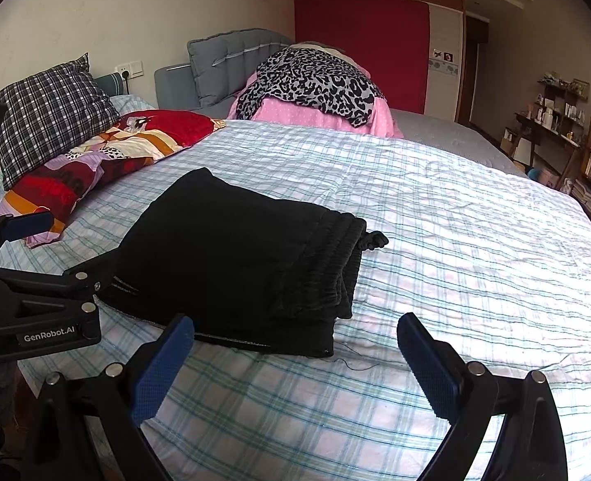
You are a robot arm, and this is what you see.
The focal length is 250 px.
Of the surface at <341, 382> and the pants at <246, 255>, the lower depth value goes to the surface at <341, 382>.
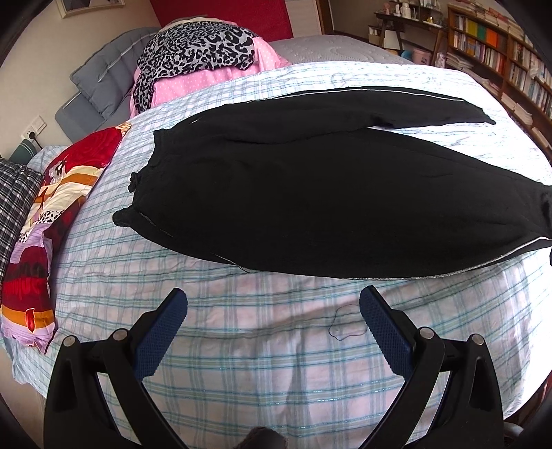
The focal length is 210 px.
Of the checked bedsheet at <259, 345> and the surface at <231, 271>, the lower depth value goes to the checked bedsheet at <259, 345>.
